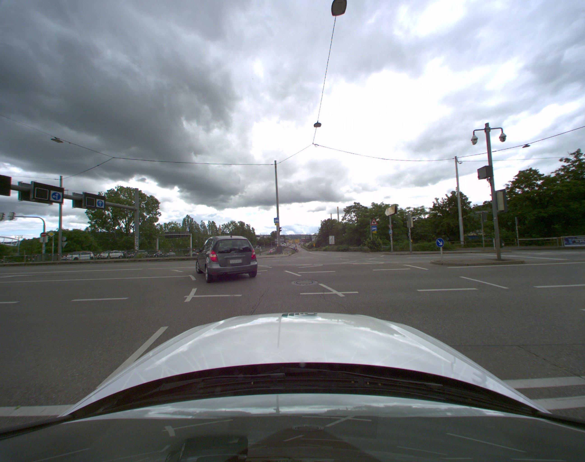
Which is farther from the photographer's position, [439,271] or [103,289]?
[439,271]

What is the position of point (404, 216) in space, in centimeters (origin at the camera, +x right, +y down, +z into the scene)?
(1684, -204, 3429)

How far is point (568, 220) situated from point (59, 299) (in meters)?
39.6

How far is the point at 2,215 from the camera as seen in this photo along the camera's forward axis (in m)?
28.9

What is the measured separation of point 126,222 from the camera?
59.1 meters

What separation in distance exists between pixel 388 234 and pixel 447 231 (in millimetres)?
7789

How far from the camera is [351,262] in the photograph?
1238 cm

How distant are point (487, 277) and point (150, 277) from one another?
12.0 m

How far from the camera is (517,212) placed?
959 inches

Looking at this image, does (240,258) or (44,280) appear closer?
(240,258)

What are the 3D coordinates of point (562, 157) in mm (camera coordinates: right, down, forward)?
(31111, -8321, 25590)

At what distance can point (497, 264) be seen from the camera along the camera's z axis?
29.5ft

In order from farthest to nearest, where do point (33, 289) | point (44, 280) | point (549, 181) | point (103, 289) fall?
1. point (549, 181)
2. point (44, 280)
3. point (33, 289)
4. point (103, 289)

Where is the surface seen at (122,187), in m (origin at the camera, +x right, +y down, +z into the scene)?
(-50.50, -12.14, 63.39)

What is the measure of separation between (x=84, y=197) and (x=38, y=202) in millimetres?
2750

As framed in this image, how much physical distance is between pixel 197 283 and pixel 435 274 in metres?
7.96

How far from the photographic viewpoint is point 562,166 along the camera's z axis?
2608cm

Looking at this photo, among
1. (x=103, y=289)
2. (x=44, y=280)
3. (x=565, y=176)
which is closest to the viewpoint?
(x=103, y=289)

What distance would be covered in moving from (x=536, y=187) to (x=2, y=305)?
3967 centimetres

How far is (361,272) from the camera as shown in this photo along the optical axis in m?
8.40

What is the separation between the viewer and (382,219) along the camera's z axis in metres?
34.7

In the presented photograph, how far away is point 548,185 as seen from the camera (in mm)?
24637

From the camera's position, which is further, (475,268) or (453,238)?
(453,238)
